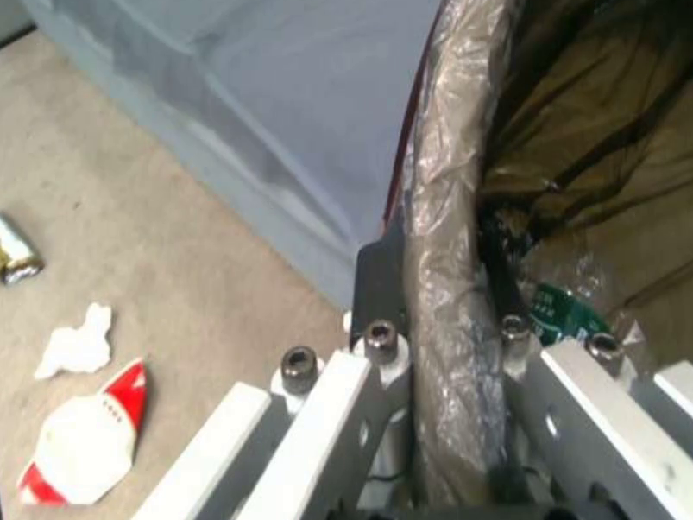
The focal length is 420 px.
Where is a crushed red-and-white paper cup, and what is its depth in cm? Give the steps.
Position in the image: (83, 455)
Opposite edges: (48, 416), (133, 453)
Span in pixels = √((133 - 48)² + (453 - 416)²) = 93 px
Actual span ≈ 12.8 cm
Distance from the camera = focal length · actual span / span in pixels = 420 · 12.8 / 93 = 57.8 cm
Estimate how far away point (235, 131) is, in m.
0.409
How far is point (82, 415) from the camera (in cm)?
55.3
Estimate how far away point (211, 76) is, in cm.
45.5
